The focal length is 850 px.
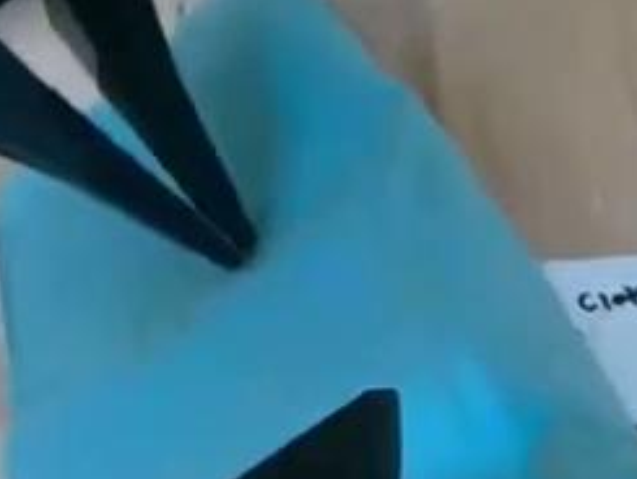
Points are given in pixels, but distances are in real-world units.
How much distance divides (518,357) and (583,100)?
68 millimetres

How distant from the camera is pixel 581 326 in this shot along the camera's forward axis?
14.9cm

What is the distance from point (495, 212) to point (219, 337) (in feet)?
0.228

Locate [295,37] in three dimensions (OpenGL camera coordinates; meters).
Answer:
(-0.005, 0.056, -0.245)

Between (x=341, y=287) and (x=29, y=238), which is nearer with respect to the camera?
(x=341, y=287)

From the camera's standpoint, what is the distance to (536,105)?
7.46 inches

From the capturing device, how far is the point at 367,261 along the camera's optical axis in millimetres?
181

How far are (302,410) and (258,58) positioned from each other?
11.7 centimetres

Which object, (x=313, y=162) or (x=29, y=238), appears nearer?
(x=313, y=162)

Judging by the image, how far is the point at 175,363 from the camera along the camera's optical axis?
201 mm

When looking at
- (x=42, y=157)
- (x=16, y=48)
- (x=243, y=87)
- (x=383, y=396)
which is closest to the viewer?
(x=383, y=396)

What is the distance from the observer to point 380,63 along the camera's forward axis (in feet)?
0.761

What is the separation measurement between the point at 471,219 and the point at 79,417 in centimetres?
10.7

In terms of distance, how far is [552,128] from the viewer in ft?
0.600

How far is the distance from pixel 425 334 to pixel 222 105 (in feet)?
0.370

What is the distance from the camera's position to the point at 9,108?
182mm

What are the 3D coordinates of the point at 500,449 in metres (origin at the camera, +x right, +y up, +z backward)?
(0.030, -0.035, -0.137)

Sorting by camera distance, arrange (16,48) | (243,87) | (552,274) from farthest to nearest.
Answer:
(16,48), (243,87), (552,274)

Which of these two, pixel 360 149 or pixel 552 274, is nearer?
pixel 552 274

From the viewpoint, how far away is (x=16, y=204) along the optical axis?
0.938ft

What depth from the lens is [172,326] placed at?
0.209 metres

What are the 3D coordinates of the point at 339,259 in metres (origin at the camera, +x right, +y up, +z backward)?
(0.005, -0.004, -0.187)

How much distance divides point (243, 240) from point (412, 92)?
0.053 metres
